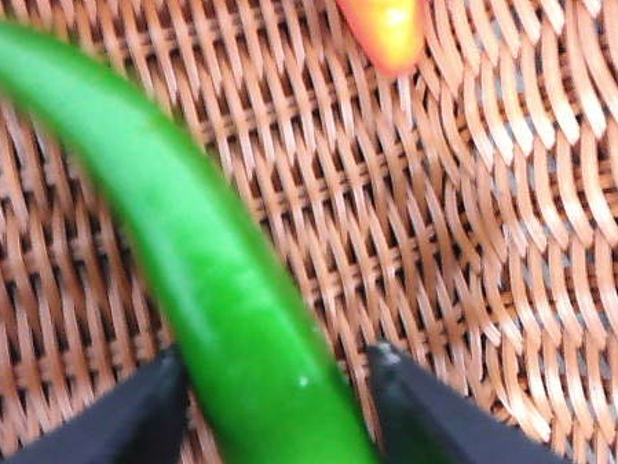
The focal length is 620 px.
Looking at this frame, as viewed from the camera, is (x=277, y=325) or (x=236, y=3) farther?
(x=236, y=3)

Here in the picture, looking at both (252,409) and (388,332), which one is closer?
(252,409)

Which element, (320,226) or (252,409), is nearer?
(252,409)

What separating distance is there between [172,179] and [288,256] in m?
0.042

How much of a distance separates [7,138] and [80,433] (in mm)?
84

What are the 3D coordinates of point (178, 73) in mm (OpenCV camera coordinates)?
(-33, -40, 157)

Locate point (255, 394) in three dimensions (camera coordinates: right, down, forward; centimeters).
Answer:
(-1.0, 3.1, 11.7)

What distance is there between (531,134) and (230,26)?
7.7 centimetres

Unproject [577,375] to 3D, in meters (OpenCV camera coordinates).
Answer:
(0.062, 0.033, 0.149)

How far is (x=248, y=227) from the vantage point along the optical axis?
0.127 metres

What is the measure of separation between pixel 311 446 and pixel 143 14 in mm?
110

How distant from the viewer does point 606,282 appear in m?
0.140

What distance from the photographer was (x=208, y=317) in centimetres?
12.0

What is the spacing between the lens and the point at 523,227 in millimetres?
150

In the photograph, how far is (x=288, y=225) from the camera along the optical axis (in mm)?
159

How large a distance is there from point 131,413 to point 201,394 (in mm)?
23

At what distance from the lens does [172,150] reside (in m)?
0.126

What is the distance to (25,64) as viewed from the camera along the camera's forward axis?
5.11 inches

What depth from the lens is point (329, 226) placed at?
15.8cm

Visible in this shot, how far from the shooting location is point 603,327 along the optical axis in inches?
5.63

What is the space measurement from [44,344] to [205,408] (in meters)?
0.050
